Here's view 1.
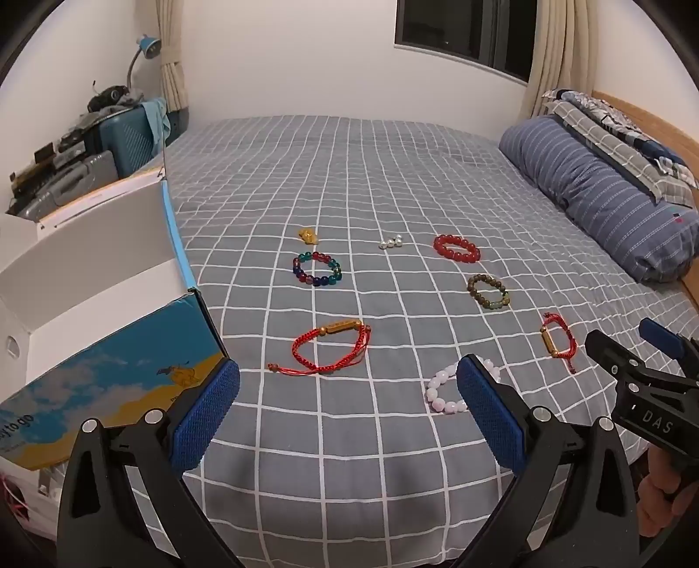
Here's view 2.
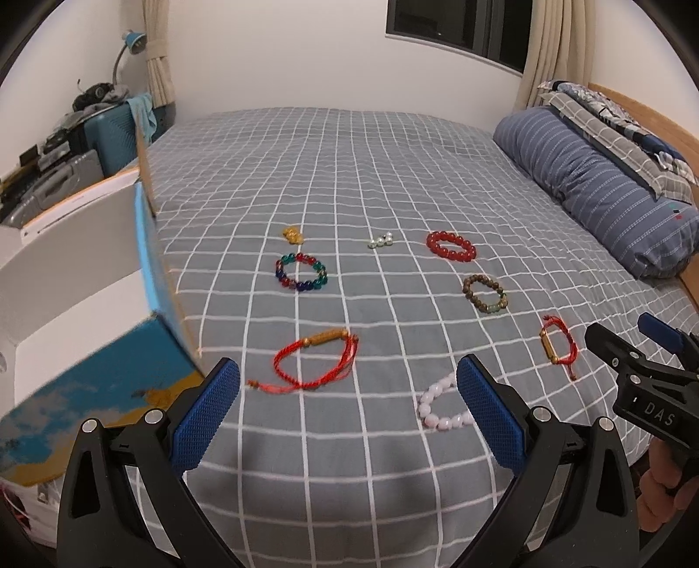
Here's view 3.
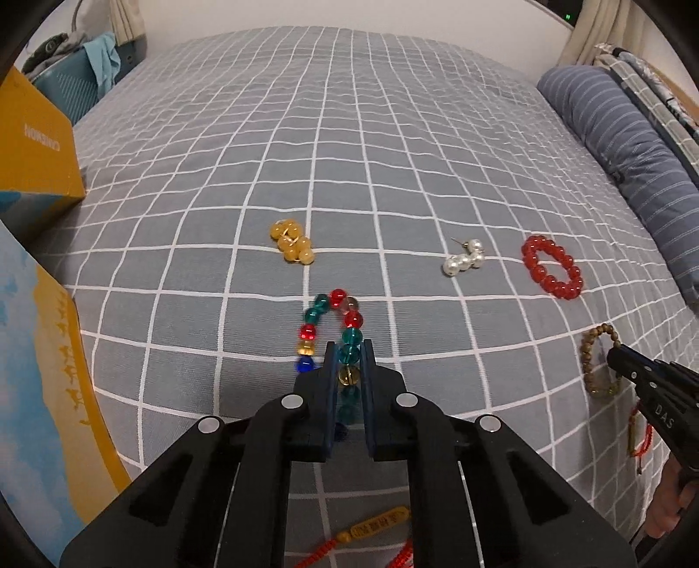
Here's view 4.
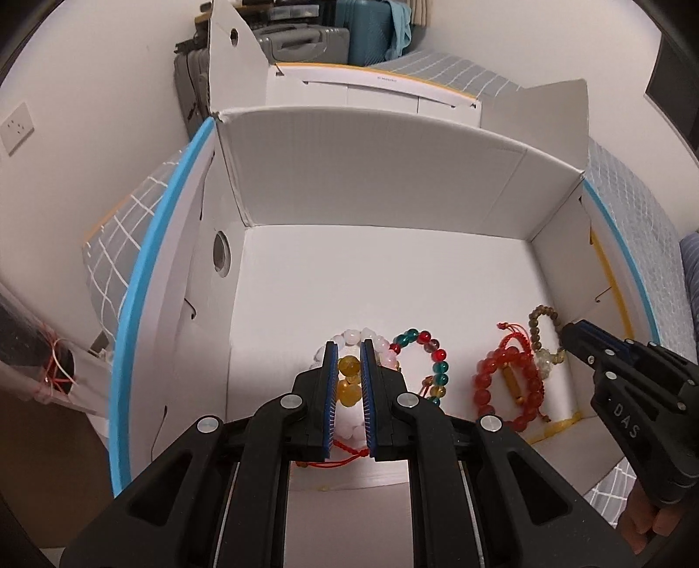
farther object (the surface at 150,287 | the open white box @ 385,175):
The open white box @ 385,175
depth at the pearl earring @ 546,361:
8.0 in
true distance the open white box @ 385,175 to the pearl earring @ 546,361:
9.0 in
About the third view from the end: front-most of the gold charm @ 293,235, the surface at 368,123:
The gold charm @ 293,235
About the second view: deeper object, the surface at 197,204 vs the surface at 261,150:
The surface at 261,150
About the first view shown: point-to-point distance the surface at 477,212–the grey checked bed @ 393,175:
9.7 in
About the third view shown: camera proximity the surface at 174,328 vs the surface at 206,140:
The surface at 174,328
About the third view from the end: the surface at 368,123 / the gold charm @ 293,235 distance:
30.7 in
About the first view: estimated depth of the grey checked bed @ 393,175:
26.1 in
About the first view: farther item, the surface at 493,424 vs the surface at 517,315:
The surface at 517,315
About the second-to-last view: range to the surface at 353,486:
4.1 in
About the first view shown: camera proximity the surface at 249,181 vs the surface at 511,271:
The surface at 511,271
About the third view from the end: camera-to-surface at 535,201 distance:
24.6 in
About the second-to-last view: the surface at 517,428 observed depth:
4.8 in
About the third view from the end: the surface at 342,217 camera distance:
16.4 in
